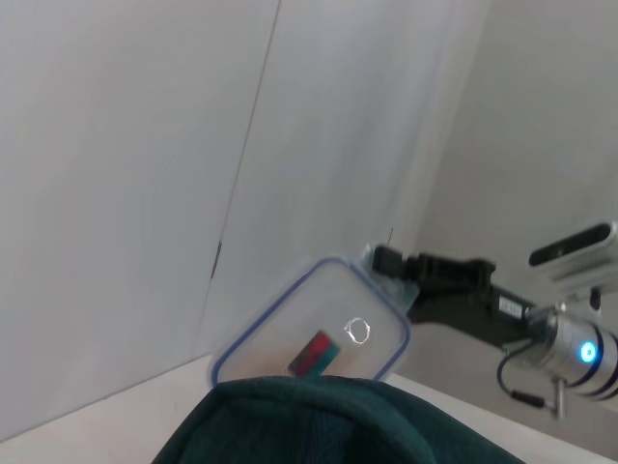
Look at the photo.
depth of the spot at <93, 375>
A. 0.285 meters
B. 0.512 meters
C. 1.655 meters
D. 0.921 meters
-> B
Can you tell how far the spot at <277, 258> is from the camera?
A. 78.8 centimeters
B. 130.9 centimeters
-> A
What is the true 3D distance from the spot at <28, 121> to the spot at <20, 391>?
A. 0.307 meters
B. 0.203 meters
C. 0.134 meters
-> B
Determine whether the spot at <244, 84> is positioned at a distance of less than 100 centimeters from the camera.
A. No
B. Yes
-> B
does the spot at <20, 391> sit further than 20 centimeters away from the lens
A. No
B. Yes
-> B
